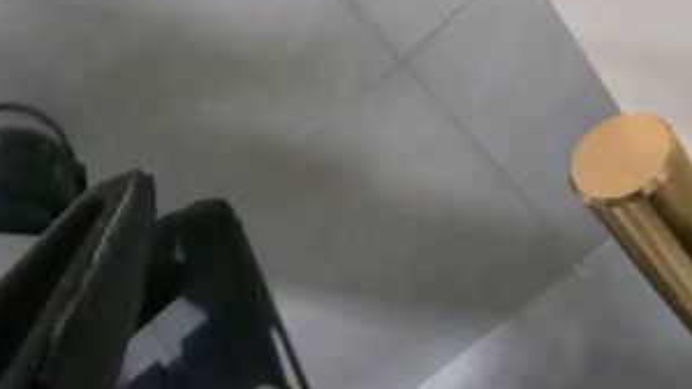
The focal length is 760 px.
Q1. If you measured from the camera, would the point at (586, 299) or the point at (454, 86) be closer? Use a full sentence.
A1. Of the point at (586, 299) and the point at (454, 86), the lower depth value goes to the point at (454, 86).

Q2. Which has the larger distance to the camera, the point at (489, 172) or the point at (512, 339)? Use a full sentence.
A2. Comparing how far the point at (489, 172) and the point at (512, 339) are from the camera, the farther is the point at (512, 339).

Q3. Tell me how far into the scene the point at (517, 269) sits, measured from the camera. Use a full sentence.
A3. The depth of the point at (517, 269) is 853 mm.

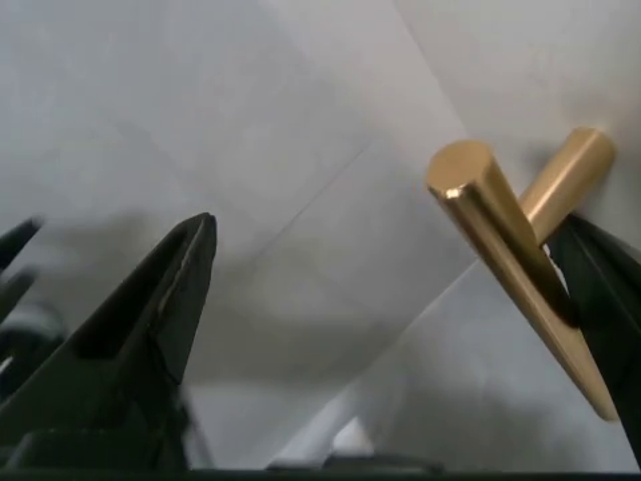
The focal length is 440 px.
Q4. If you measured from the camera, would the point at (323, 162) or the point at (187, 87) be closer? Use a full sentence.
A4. Of the point at (323, 162) and the point at (187, 87), the lower depth value goes to the point at (187, 87).

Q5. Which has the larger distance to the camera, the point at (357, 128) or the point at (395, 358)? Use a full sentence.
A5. Comparing how far the point at (357, 128) and the point at (395, 358) are from the camera, the farther is the point at (395, 358).

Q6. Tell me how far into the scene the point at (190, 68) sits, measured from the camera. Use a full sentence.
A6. The depth of the point at (190, 68) is 471 mm.

